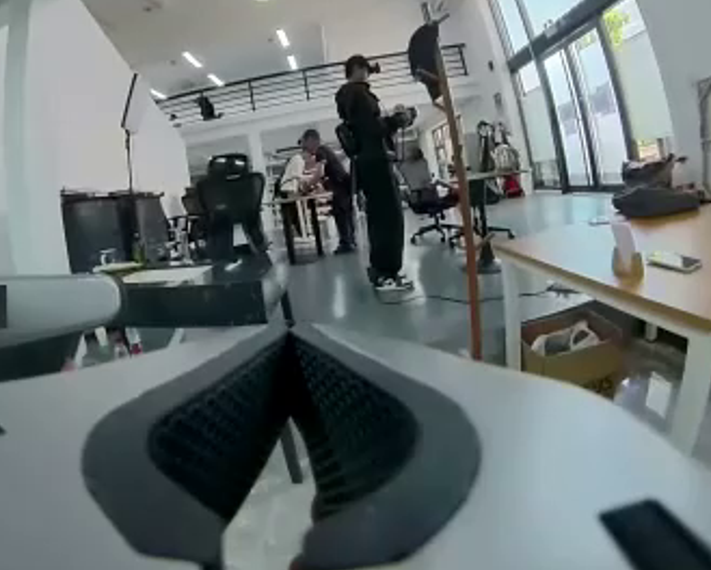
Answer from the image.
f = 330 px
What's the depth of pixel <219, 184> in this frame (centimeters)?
Close to 207.4 cm.

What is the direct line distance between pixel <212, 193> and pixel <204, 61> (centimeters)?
My estimate is 484.3 cm.

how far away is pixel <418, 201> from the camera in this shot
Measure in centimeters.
Depth: 365.8 cm.

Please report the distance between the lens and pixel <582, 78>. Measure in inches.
146.1 in, roughly.

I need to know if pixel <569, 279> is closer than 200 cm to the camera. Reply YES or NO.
YES

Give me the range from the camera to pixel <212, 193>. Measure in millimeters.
Approximately 2081 mm.

